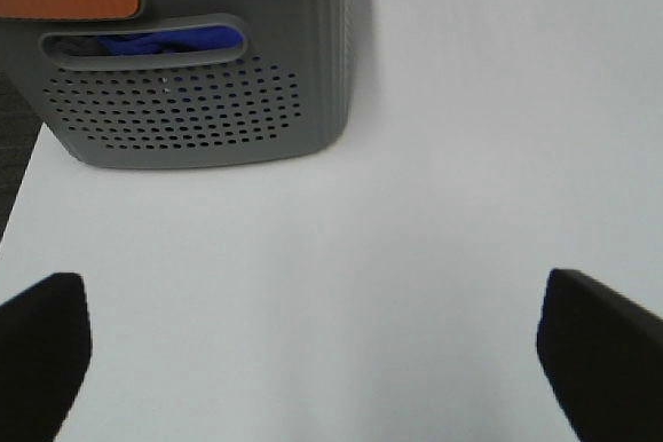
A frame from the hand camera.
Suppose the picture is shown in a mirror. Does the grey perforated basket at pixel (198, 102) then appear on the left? No.
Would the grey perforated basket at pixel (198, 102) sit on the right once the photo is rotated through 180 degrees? Yes.
